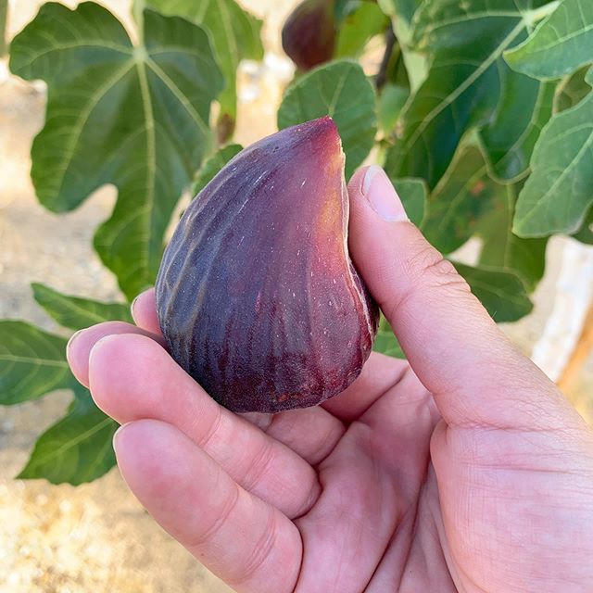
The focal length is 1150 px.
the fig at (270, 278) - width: 2 inches
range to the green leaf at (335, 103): 14 inches
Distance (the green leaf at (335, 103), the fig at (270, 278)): 3 inches
